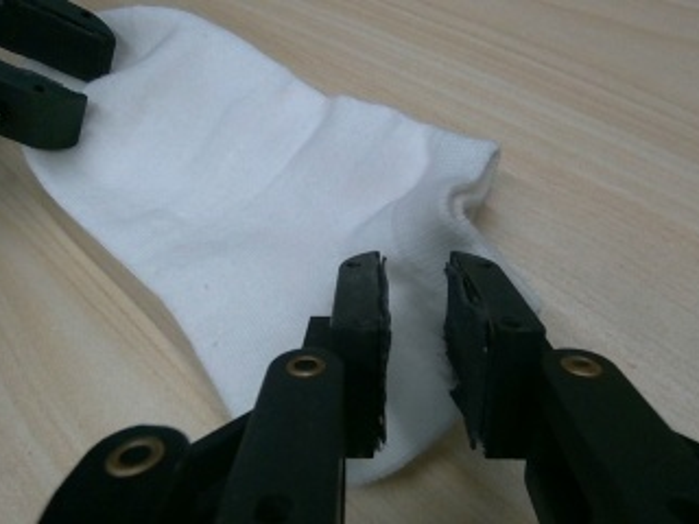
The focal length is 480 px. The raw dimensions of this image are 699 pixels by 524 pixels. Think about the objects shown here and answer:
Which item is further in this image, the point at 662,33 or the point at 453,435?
the point at 662,33

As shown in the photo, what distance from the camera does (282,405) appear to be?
6.2 centimetres

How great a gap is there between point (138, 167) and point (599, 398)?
14.4 centimetres

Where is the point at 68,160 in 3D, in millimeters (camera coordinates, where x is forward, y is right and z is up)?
(157, -90, 33)

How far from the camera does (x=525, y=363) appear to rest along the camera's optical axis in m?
0.07

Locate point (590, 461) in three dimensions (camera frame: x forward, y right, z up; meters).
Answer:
(0.052, 0.027, -0.022)

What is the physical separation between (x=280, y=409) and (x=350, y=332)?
1.6 centimetres

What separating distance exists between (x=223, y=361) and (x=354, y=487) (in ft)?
0.12

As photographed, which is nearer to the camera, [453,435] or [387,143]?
[453,435]

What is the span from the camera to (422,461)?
0.09m

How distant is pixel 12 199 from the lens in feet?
0.55

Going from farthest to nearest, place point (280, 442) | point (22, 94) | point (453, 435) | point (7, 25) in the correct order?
point (7, 25)
point (22, 94)
point (453, 435)
point (280, 442)

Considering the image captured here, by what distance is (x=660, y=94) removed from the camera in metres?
0.14

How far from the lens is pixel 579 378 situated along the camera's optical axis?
0.212 ft

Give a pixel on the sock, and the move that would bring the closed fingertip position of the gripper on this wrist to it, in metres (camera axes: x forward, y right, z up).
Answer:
[241,184], offset (0.029, -0.046, 0.029)

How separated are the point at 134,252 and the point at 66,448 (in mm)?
51

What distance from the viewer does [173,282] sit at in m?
0.12

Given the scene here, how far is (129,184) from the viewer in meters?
0.15
